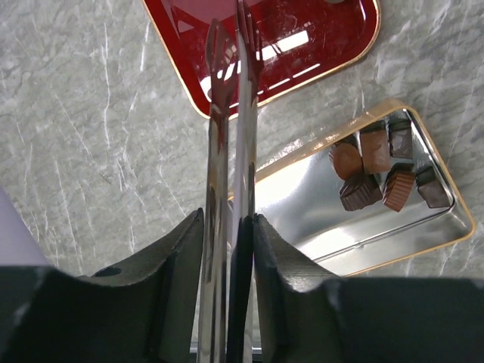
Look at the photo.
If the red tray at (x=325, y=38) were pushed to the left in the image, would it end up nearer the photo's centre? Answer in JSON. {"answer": "yes"}
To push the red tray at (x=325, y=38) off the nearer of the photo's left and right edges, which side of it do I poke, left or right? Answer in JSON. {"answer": "left"}
